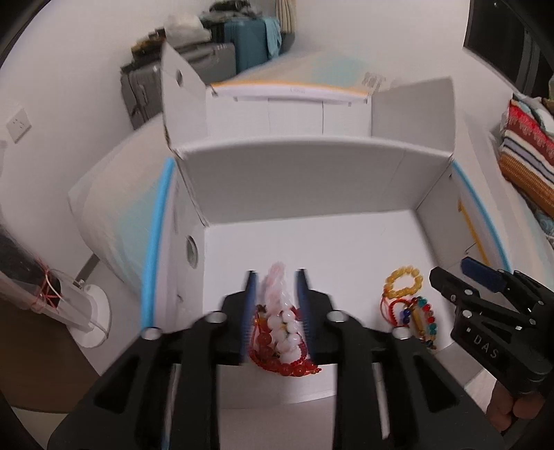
how far away is pixel (325, 302) from the camera in this shot
=> Roughly 9.1cm.
Measured from the camera, is pixel (107, 141) farther than pixel (308, 267)? Write 1 for yes and 0 for no.
=> 1
which is nearer, pixel (331, 260) or pixel (358, 325)
=> Pixel (358, 325).
From the camera, how far is pixel (347, 204)?
=> Roughly 26.8cm.
Pixel (107, 141) from pixel (331, 260), distance?
=> Roughly 92.4cm.
